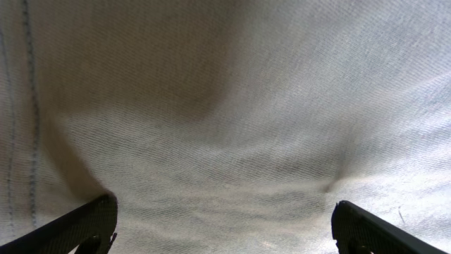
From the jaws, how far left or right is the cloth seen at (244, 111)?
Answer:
Right 0.8cm.
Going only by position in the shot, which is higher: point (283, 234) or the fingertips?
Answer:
The fingertips.
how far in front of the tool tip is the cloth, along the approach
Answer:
~0.5cm.
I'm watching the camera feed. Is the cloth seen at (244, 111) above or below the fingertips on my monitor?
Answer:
Above.
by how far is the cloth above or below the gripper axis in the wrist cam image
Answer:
Up 4.1cm.
